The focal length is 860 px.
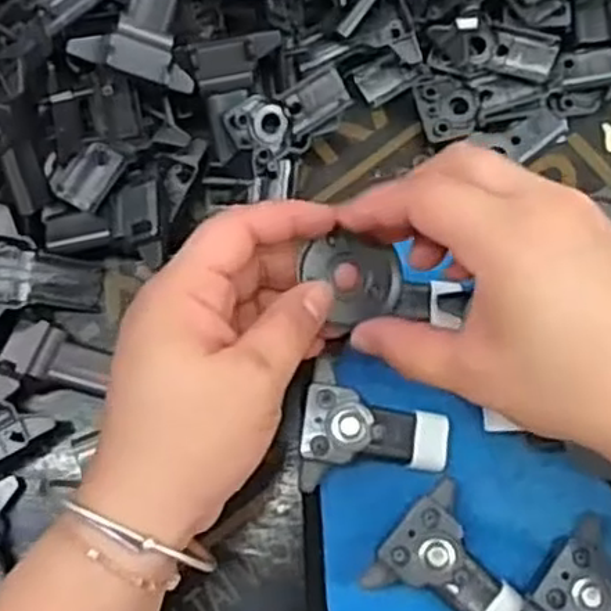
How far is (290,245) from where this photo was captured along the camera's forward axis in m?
0.335

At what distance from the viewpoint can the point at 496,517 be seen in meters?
0.391

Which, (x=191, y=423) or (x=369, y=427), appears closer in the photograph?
(x=191, y=423)

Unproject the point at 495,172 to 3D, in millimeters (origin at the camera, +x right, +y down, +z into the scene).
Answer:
(64, -45, 290)

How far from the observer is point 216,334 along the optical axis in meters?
0.289

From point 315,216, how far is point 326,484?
0.443 ft

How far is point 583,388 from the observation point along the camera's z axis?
10.73 inches

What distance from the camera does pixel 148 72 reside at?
0.379 meters

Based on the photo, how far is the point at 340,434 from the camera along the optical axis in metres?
0.376

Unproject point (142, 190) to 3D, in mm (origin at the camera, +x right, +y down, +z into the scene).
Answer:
(-77, -54, 401)

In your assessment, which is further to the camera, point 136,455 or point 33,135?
point 33,135

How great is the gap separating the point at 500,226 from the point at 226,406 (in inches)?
4.13

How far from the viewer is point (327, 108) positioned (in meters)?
0.415

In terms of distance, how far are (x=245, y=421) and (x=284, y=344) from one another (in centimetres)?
3.1

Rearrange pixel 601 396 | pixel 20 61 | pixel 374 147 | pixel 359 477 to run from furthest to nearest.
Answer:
pixel 374 147, pixel 359 477, pixel 20 61, pixel 601 396

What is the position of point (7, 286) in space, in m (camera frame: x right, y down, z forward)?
(-0.138, -0.009, 0.396)

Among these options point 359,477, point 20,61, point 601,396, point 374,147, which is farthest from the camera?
point 374,147

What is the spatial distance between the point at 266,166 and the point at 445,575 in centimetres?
20.2

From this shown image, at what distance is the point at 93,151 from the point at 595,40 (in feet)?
0.835

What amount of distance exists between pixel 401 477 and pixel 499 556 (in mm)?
54

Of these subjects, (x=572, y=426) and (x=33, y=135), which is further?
(x=33, y=135)

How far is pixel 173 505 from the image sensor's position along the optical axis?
27.5 centimetres

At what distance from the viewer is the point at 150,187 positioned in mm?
402
